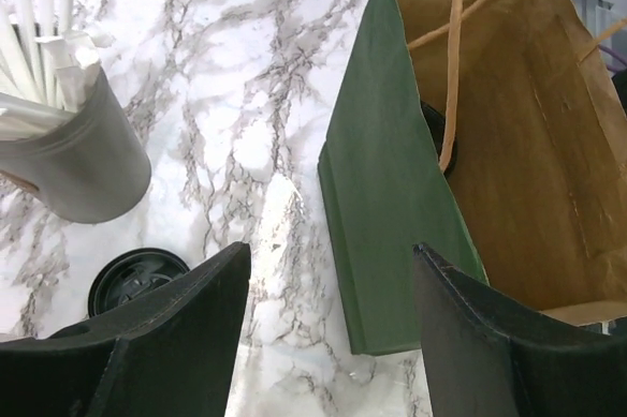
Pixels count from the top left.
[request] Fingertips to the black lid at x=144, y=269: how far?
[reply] Roughly 0.319 m.
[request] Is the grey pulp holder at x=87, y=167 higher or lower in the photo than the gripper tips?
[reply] Higher.
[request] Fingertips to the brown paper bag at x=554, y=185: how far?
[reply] Roughly 0.189 m.
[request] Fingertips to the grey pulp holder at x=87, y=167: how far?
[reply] Roughly 0.283 m.
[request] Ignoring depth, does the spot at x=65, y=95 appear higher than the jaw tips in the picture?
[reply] Yes.
